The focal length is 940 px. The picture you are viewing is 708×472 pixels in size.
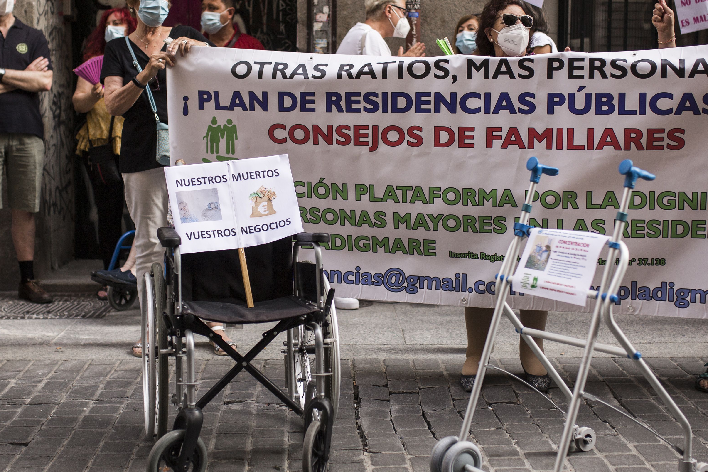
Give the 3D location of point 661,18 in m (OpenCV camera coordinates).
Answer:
(1.72, -1.22, 5.29)

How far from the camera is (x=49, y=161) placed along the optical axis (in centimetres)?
746

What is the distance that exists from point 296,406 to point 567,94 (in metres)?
2.10

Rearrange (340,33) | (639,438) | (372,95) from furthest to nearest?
(340,33) → (372,95) → (639,438)

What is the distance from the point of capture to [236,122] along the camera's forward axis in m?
4.99

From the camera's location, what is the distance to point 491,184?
4901 millimetres

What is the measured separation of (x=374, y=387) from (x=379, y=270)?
2.03 feet

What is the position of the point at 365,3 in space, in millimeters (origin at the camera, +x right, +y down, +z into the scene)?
(77, -1513, 6096)

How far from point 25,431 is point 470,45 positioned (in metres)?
3.79

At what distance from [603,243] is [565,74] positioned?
1.78 metres

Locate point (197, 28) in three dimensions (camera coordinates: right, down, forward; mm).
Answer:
(-1346, -1781, 8001)

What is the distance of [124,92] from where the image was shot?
16.4 ft

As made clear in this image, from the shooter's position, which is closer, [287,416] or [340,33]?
[287,416]

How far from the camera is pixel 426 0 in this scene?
24.2 feet

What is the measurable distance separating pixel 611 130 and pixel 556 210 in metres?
0.49

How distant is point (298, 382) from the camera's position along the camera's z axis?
460cm

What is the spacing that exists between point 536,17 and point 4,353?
361 centimetres

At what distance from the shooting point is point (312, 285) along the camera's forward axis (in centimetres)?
421

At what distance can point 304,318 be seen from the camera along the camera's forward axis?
3.86 meters

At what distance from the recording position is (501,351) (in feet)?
18.6

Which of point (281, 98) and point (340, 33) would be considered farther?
point (340, 33)

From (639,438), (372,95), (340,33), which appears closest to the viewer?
(639,438)

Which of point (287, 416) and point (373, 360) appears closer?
point (287, 416)
